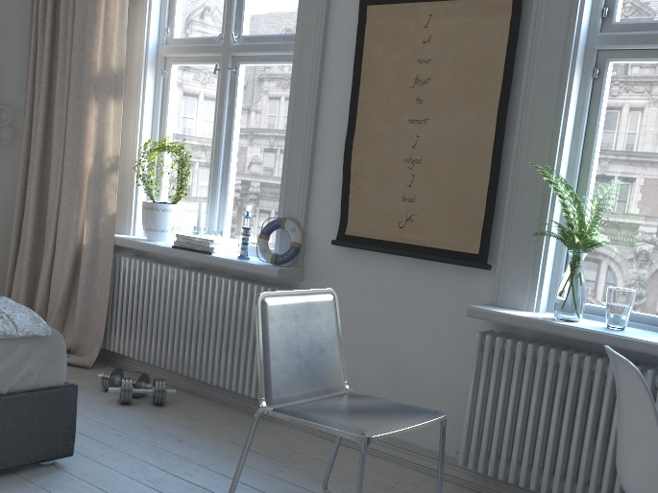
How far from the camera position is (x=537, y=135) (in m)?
3.29

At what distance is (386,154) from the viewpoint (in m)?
3.68

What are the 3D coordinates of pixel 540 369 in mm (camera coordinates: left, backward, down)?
(-776, -3142, 455)

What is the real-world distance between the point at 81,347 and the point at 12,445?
1792mm

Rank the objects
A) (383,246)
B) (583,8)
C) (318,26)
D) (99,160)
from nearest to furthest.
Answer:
(583,8) → (383,246) → (318,26) → (99,160)

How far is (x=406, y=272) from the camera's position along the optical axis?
12.0ft

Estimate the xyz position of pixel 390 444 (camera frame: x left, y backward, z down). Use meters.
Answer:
(-0.27, -3.69, 0.87)

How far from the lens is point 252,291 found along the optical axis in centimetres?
404

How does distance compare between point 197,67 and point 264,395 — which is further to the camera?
point 197,67

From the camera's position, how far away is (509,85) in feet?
11.0

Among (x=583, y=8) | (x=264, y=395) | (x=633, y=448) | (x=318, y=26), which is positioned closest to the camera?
(x=633, y=448)

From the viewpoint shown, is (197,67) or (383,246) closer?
(383,246)

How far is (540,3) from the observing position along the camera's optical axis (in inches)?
130

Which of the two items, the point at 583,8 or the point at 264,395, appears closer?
the point at 264,395

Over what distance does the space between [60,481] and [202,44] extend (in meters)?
2.47

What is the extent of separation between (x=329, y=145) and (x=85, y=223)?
1.53m

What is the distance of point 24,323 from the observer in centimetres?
298

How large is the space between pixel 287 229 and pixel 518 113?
47.8 inches

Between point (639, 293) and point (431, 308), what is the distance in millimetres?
821

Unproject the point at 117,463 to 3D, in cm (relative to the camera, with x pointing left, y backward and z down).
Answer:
(82, -323, 85)

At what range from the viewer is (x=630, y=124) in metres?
3.23

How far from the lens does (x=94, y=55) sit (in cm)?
458

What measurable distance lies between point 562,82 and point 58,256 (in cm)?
289
